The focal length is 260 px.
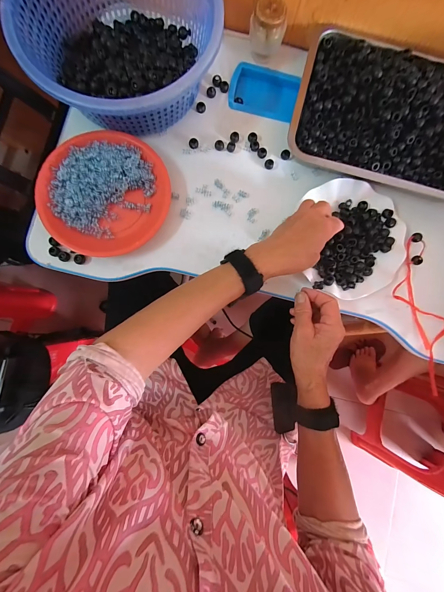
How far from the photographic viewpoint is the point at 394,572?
1.773 metres

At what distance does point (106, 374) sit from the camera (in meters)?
0.260

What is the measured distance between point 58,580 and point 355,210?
1.705 feet

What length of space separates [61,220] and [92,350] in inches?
9.56

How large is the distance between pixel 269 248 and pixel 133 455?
0.931ft

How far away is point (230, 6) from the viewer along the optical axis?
1.384ft

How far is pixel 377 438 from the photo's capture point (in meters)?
0.894

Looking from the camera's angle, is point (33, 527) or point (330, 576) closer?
point (33, 527)

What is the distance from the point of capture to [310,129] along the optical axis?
1.353 ft

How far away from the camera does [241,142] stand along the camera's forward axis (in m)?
0.435

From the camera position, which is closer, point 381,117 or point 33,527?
point 33,527

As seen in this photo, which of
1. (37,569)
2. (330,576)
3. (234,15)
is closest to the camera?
(37,569)

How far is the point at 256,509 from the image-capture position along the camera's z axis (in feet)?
0.928

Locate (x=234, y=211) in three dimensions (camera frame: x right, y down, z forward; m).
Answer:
(0.021, -0.139, 0.423)

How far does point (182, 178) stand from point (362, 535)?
1.831 ft

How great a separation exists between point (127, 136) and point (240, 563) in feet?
1.794

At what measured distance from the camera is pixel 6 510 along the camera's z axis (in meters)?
0.163

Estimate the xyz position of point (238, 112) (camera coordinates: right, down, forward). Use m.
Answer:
(0.028, -0.315, 0.442)

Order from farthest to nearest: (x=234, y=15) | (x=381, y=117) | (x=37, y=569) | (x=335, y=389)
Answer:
(x=335, y=389), (x=234, y=15), (x=381, y=117), (x=37, y=569)

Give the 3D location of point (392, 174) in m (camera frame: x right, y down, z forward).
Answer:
(0.266, -0.189, 0.402)

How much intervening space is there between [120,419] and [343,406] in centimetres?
101.4

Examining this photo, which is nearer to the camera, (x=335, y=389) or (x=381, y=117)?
(x=381, y=117)

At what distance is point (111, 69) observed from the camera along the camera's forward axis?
357 millimetres
